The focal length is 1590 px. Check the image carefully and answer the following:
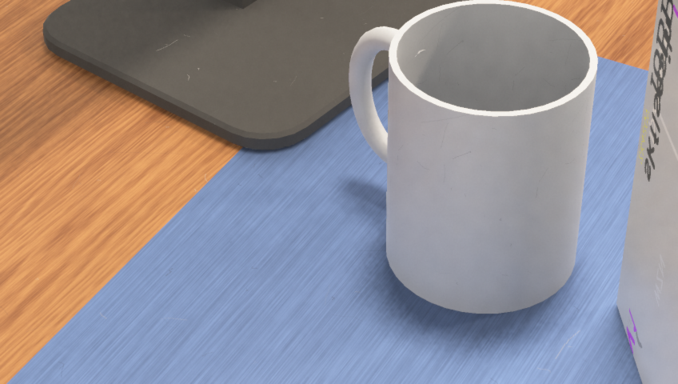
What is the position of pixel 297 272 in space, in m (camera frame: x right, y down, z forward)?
(-0.018, 0.035, 0.682)

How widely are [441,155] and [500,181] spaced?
0.025 meters

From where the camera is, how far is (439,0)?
2.736ft

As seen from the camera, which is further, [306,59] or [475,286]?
[306,59]

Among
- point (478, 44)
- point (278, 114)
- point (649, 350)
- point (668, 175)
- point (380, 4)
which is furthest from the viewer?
point (380, 4)

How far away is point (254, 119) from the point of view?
0.752 m

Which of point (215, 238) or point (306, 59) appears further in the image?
point (306, 59)

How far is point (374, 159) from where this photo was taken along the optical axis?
744 millimetres

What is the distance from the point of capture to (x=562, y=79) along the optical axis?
2.174ft

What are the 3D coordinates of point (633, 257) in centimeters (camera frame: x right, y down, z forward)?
(11.7, 2.6, 63.0)

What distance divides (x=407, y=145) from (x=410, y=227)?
4.1 centimetres

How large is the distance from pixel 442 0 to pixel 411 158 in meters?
0.223

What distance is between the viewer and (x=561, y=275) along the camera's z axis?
669 mm

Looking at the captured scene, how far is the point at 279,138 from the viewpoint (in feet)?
2.443

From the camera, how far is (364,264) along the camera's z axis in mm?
686

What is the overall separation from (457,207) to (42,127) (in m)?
0.237

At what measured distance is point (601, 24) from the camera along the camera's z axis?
0.834 metres
